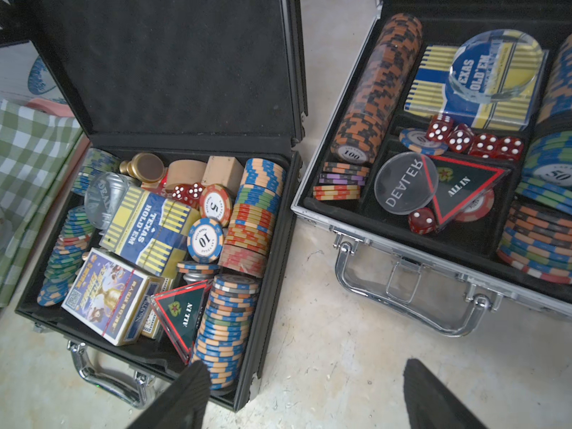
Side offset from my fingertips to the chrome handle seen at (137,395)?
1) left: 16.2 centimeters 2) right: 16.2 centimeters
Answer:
1) left: 16.2 centimeters
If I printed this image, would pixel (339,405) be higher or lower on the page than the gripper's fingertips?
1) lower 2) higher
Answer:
1) lower
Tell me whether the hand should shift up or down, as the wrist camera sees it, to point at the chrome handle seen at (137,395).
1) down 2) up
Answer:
1) down
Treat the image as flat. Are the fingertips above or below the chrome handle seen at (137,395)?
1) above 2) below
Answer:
1) above
